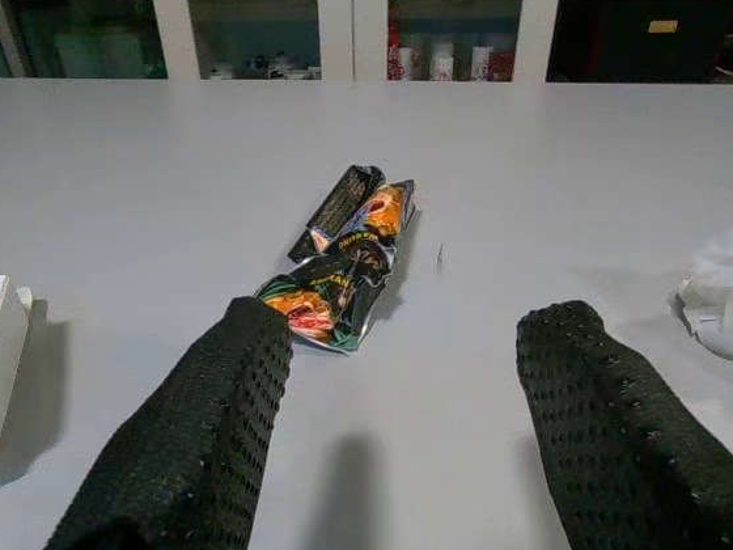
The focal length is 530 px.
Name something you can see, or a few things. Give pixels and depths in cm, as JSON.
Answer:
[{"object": "wrapper", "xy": [343, 258], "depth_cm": 20.7}]

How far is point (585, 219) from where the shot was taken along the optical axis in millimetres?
284

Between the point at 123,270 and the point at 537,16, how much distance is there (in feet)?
2.971

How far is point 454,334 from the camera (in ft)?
0.647

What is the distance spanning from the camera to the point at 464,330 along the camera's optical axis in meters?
0.199

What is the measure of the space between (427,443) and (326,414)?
33 millimetres

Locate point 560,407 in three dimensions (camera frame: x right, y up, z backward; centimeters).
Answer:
(3.1, -2.1, -8.4)

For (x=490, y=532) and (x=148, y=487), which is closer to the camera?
(x=148, y=487)

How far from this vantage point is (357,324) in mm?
193

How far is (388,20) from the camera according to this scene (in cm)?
94.1

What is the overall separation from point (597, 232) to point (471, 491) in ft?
0.588

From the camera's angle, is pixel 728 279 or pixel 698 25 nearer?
pixel 728 279

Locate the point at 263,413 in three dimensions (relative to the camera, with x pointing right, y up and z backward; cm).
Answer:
(-1.6, -2.2, -8.3)

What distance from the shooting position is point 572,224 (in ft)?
0.913

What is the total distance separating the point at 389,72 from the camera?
3.340 feet

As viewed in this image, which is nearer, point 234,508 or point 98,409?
point 234,508

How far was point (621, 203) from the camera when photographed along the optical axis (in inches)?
11.91

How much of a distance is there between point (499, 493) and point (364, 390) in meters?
0.053
